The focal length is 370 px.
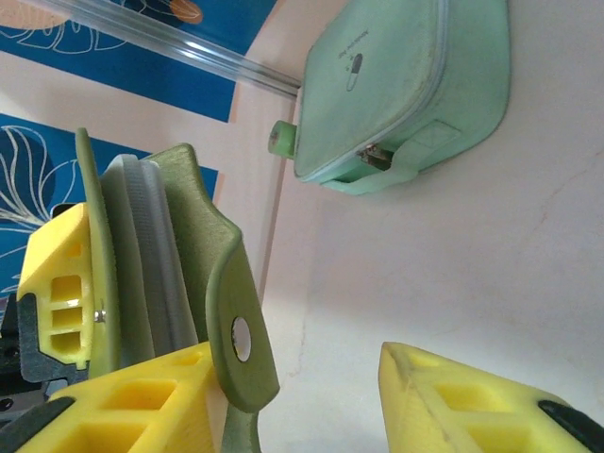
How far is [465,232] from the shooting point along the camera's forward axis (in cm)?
32.7

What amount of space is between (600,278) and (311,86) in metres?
0.384

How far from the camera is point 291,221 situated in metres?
0.699

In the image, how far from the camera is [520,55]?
313mm

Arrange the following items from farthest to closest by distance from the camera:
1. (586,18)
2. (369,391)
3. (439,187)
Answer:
(369,391) > (439,187) > (586,18)

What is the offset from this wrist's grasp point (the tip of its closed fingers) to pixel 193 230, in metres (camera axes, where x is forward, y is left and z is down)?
(0.009, 0.031, -0.032)

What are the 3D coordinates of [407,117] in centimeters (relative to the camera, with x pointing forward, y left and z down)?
(29.8, -8.6, -8.8)

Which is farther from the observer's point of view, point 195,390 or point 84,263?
point 84,263

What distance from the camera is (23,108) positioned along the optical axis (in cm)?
63.7

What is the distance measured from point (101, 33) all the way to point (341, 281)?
0.654m

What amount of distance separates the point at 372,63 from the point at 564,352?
291mm

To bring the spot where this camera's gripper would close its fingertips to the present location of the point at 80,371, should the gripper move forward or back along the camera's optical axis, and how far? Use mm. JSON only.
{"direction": "forward", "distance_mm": 57}

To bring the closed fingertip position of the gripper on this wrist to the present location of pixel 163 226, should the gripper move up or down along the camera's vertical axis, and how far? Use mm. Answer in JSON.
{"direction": "up", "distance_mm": 34}

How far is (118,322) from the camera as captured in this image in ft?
0.326

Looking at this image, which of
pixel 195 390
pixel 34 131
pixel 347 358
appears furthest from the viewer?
pixel 34 131

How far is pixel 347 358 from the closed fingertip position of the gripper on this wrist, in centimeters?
37.8

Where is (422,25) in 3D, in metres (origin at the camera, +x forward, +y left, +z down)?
(0.295, -0.098, -0.162)

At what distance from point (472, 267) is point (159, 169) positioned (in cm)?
28.2

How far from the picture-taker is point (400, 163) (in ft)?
1.146

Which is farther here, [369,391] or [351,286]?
[351,286]

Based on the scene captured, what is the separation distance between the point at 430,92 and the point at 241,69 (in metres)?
0.612

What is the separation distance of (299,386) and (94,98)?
0.626m

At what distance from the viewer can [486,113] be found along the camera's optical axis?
0.306 meters

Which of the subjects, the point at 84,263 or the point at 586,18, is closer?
the point at 84,263

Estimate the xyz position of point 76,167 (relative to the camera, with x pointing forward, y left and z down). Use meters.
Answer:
(0.663, 0.402, -0.107)

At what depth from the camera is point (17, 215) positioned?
617 mm

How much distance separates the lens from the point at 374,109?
34.1cm
